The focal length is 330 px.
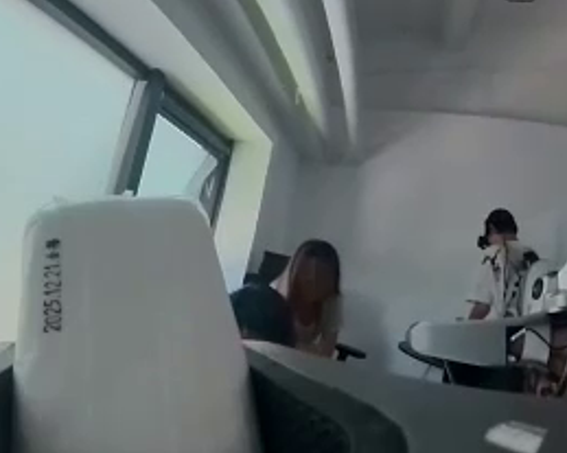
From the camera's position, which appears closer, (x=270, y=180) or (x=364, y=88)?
(x=270, y=180)

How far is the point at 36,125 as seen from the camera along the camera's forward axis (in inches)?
32.78

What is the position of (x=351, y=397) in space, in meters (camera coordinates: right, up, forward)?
(0.018, -0.040, 0.082)

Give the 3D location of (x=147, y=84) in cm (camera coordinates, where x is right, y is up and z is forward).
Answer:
(-54.8, 62.5, 127.2)

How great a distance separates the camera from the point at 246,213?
2.118 metres

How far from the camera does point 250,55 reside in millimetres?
1543

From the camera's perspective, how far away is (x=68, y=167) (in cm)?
101.4

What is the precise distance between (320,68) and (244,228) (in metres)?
1.022

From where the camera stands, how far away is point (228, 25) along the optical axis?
130.1cm

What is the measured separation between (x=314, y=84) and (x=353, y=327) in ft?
6.296

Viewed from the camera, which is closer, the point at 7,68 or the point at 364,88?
the point at 7,68

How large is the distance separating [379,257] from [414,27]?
205.5 cm

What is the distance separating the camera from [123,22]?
924mm

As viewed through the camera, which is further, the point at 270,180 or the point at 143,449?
the point at 270,180

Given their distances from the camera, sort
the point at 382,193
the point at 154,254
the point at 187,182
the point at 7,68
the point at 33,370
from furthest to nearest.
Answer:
the point at 382,193, the point at 187,182, the point at 7,68, the point at 154,254, the point at 33,370

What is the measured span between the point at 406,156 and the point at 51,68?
2777 millimetres

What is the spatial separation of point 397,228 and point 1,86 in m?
2.843

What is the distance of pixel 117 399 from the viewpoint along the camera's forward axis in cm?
7.3

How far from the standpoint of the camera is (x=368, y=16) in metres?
2.866

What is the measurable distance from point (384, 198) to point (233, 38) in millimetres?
1955

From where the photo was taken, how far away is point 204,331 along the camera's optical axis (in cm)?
9.1

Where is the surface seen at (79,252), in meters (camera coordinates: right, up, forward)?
(-0.057, -0.009, 0.083)

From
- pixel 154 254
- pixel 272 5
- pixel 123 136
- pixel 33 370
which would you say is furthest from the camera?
pixel 123 136
